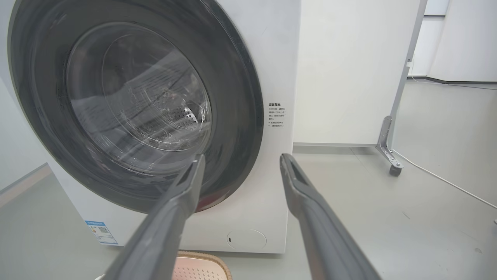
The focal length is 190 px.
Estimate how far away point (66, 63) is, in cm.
35.0
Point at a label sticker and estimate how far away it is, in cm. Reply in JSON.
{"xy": [277, 111], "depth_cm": 36.6}
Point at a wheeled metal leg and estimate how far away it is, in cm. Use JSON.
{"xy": [396, 168], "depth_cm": 88.7}
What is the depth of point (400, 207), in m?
0.738
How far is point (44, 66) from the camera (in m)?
0.341
